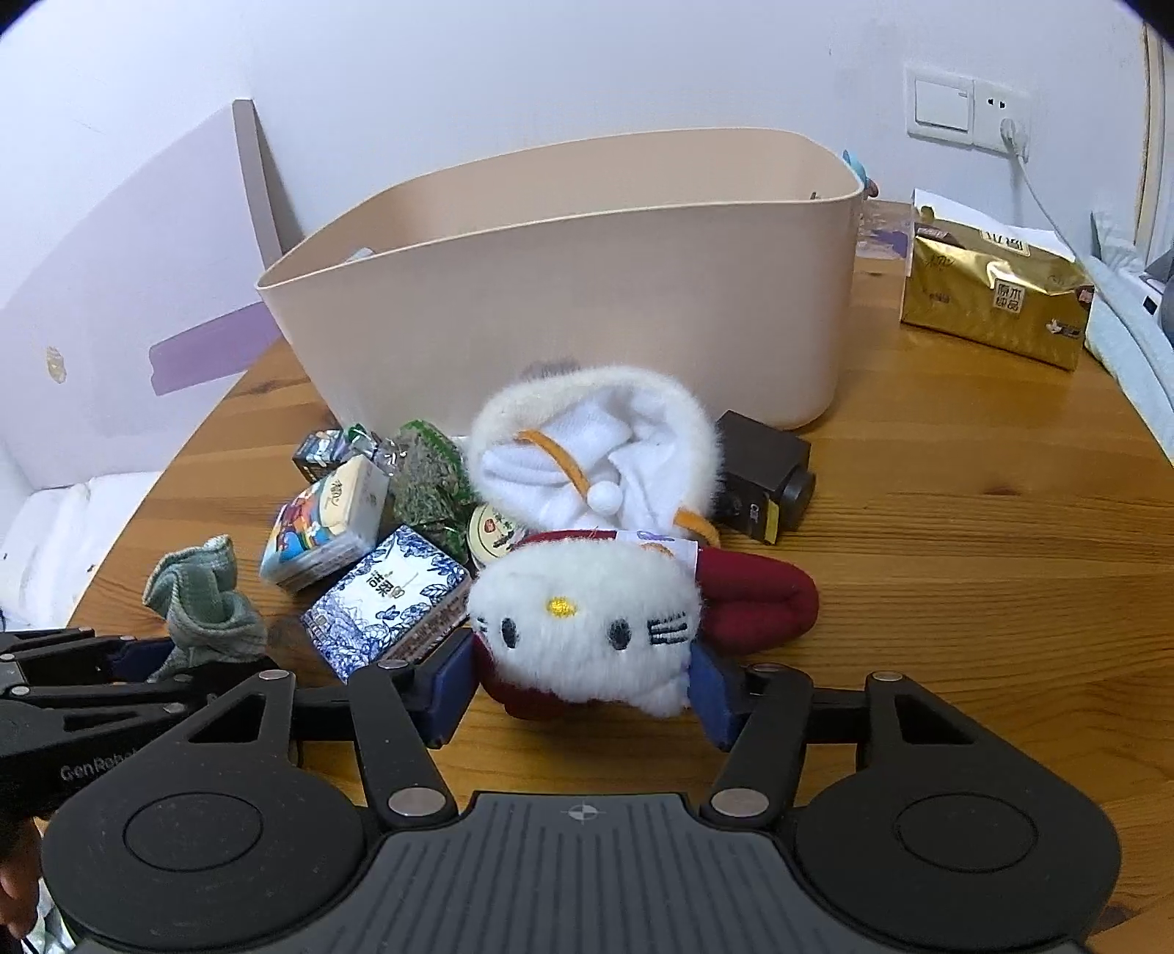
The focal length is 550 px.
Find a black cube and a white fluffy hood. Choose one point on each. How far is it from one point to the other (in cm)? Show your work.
Black cube: pixel (764, 478), depth ≈ 19.4 cm
White fluffy hood: pixel (595, 456), depth ≈ 19.8 cm
Offset across the image ≈ 6.3 cm
Depth offset = 19.8 - 19.4 = 0.4 cm
Total distance = √(offset across the image² + depth offset²) = √(6.3² + 0.4²) = 6.3 cm
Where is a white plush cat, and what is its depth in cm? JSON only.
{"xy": [588, 624], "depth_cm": 12.5}
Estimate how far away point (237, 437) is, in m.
0.368
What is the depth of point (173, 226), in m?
0.545
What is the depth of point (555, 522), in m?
0.197
